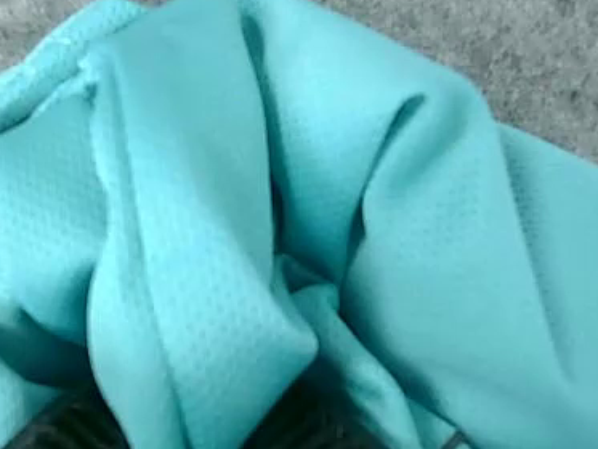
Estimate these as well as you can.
the surface at x=350, y=350 observed depth - 114 millimeters
the surface at x=185, y=318 range from camera - 94 millimeters
real distance the teal shirt at x=385, y=254 to the surface at x=58, y=0 - 77 millimeters
the teal shirt at x=385, y=254 camera depth - 111 millimeters
